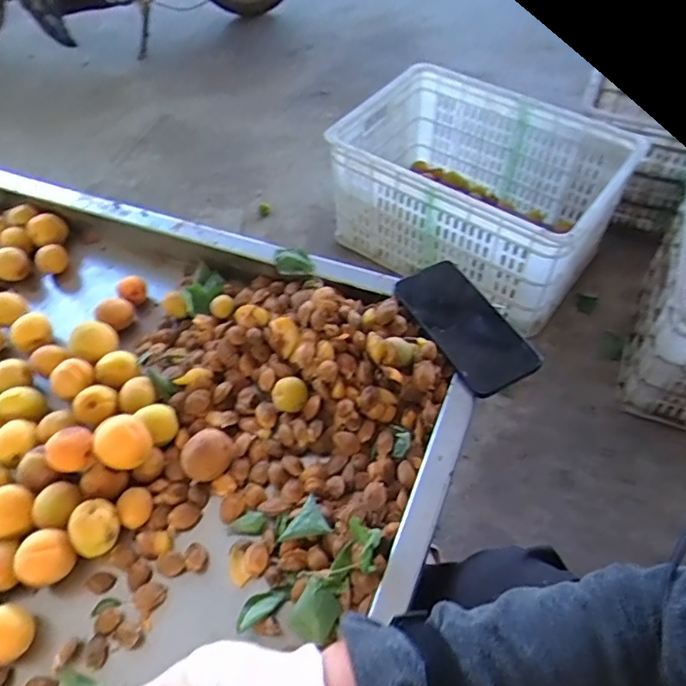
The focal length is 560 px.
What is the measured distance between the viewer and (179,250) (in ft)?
2.318

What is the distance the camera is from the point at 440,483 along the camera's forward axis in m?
0.481

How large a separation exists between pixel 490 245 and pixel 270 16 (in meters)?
1.433

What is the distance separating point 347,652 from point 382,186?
941 mm

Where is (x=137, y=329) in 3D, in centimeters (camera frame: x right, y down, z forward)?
(-25.3, -1.6, 69.0)

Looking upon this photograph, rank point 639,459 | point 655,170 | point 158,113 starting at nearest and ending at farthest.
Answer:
1. point 639,459
2. point 655,170
3. point 158,113

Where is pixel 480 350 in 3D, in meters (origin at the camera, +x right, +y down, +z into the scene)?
(0.162, 0.009, 0.661)

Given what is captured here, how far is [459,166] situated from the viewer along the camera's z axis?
142.0cm

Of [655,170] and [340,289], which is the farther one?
[655,170]

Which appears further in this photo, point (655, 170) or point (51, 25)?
point (51, 25)

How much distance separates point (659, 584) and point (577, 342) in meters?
0.858

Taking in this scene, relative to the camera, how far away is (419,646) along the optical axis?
315 millimetres

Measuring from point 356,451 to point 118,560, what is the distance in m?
0.238

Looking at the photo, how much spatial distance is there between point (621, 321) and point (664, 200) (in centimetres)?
33.6

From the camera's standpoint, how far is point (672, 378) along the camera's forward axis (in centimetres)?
95.1

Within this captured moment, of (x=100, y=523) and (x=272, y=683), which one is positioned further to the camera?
(x=100, y=523)

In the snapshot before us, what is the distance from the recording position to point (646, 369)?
966 millimetres

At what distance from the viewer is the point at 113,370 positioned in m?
0.588

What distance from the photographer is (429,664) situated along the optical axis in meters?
0.305

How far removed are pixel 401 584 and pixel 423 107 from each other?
1.215 metres

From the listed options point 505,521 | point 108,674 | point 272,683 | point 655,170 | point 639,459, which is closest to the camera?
point 272,683

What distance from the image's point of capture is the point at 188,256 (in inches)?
27.87

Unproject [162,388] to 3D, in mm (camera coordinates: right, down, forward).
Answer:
(-189, 48, 588)
